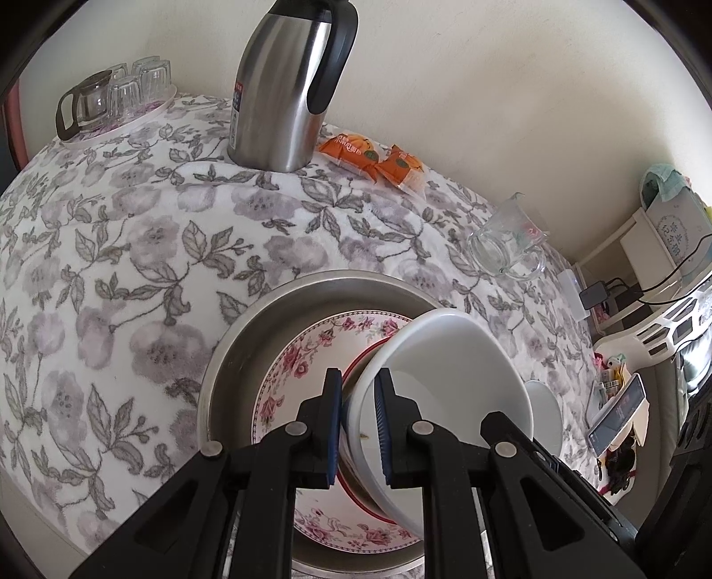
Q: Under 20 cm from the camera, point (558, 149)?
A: No
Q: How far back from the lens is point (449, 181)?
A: Around 46.8 cm
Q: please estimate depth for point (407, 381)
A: Around 17.0 cm
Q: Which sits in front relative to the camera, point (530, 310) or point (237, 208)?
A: Point (237, 208)
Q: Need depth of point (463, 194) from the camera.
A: Around 46.2 cm
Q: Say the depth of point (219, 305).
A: Around 22.3 cm
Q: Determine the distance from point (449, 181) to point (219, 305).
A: Around 45.9 cm
